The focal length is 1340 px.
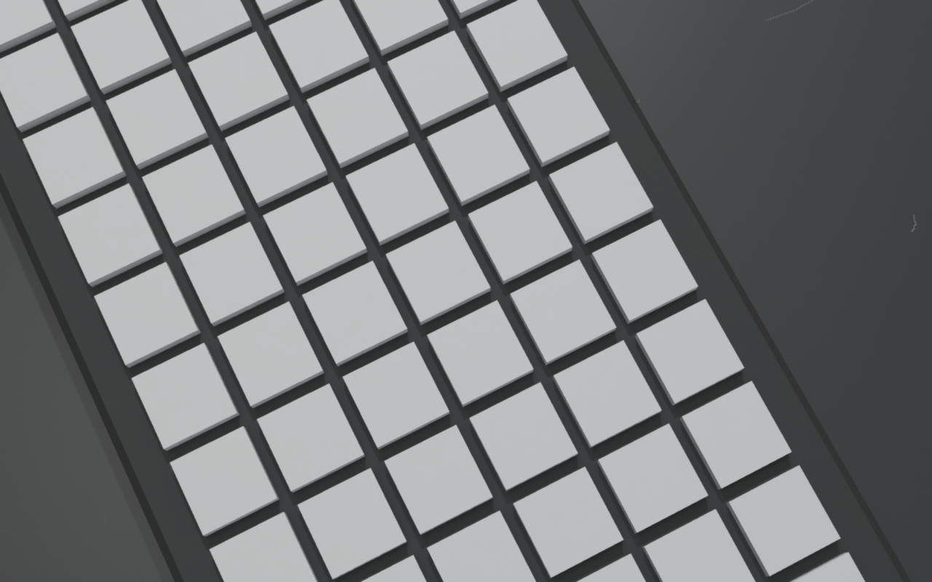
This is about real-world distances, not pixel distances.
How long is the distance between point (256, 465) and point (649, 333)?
0.272 feet

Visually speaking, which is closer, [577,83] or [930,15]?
[577,83]

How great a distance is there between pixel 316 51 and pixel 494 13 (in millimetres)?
39

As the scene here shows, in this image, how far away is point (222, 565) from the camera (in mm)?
260

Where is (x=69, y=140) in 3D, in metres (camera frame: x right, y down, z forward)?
(-0.083, -0.032, 0.280)

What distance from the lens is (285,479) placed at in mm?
267

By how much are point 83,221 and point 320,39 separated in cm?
6.3

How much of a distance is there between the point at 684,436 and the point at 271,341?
8.6cm

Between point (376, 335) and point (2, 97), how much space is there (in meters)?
0.097

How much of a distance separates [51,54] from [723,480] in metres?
0.166

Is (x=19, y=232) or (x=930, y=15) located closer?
(x=19, y=232)

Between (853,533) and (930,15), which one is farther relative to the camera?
(930,15)

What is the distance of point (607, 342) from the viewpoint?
0.897ft

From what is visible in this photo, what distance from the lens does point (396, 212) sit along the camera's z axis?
0.908ft

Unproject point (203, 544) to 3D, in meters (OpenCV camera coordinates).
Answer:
(-0.052, 0.050, 0.264)

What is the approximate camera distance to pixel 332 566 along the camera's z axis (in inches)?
10.24

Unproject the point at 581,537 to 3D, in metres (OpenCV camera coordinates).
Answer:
(0.023, 0.048, 0.261)

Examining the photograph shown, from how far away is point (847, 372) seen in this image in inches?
11.27

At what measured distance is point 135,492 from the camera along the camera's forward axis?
0.268 m

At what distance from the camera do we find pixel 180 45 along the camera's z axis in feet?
0.936

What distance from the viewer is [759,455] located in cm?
26.5
